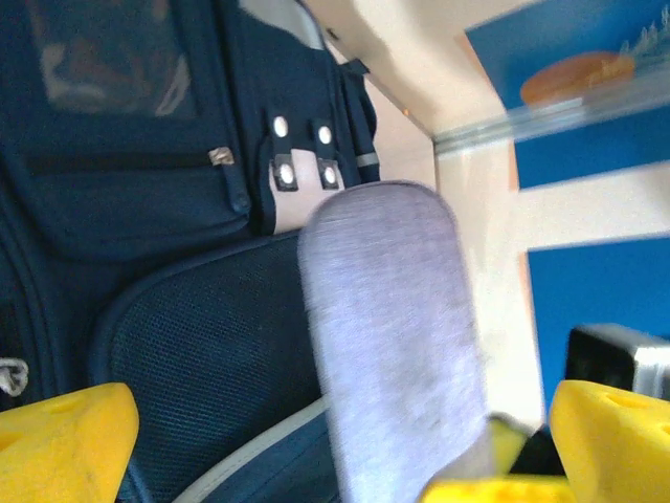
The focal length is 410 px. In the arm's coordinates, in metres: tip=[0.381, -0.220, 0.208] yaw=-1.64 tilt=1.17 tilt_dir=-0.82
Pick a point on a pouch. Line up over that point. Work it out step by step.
Pouch: pixel (393, 335)
Going straight down, the gripper lands at: (62, 392)
Gap right in the image ≈ 0.048 m
Gap up in the image ≈ 0.019 m
Image right, in the arm's axes = (cos(yaw), sin(yaw)) = (cos(-1.64), sin(-1.64)) = (-0.069, -0.998)
Image up, in the arm's axes = (-sin(yaw), cos(yaw)) = (0.998, -0.069)
Move = gap right · image right + gap up · image up = 0.048 · (-0.069, -0.998) + 0.019 · (0.998, -0.069) = (0.016, -0.049) m
Target = tip + move = (0.381, -0.220) + (0.016, -0.049) = (0.397, -0.269) m
Distance to move = √(0.016² + (-0.049)²) = 0.052 m
Lined up already (within 0.02 m)? 0.052 ≥ 0.02, so no
